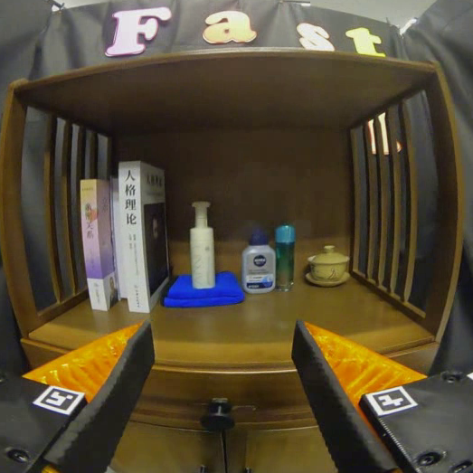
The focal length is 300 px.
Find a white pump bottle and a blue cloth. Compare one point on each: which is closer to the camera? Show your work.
White pump bottle: pixel (201, 232), depth ~ 52.4 cm
Blue cloth: pixel (225, 294), depth ~ 47.0 cm
Compare the depths: 47.0 < 52.4
Closer to the camera: blue cloth
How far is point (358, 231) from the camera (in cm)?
57.7
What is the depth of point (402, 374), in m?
0.079
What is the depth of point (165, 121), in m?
0.527
